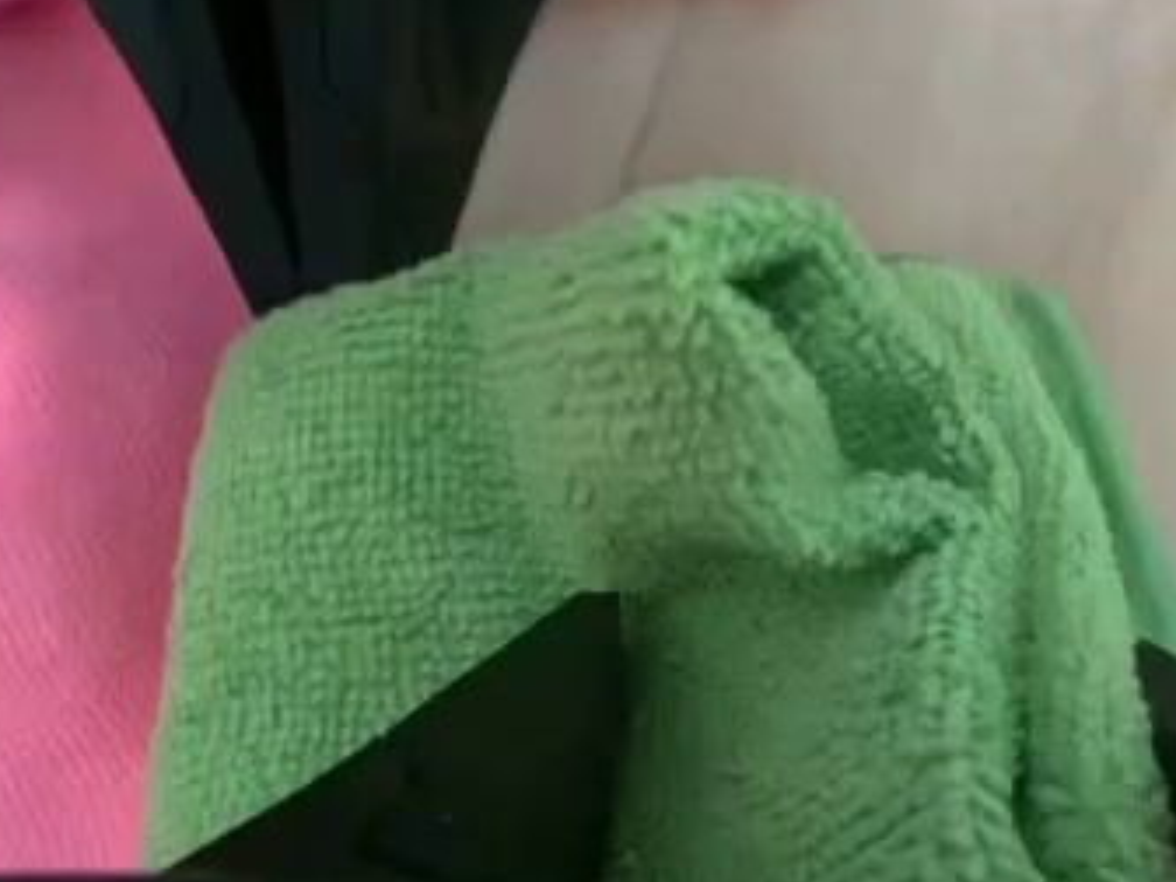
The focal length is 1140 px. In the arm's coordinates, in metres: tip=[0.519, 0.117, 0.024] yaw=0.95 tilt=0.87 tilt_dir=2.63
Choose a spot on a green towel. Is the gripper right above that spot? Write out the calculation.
Green towel: pixel (803, 610)
Going straight down, the gripper lands at: (831, 633)
Error right in the image ≈ -0.002 m
Error up in the image ≈ -0.005 m, ignoring height (the point only appears above the landing spot because of the viewpoint)
Image right, in the arm's axes = (cos(yaw), sin(yaw)) = (cos(0.95), sin(0.95)) = (0.582, 0.813)
Image up, in the arm's axes = (-sin(yaw), cos(yaw)) = (-0.813, 0.582)
Move = error right × image right + error up × image up = -0.002 × (0.582, 0.813) + (-0.005) × (-0.813, 0.582) = (0.003, -0.005) m
New position = tip + move = (0.519, 0.117) + (0.003, -0.005) = (0.522, 0.112) m
Distance to move = √(0.003² + (-0.005)²) = 0.006 m
Lined up (within 0.02 m)? 0.006 < 0.02, so yes
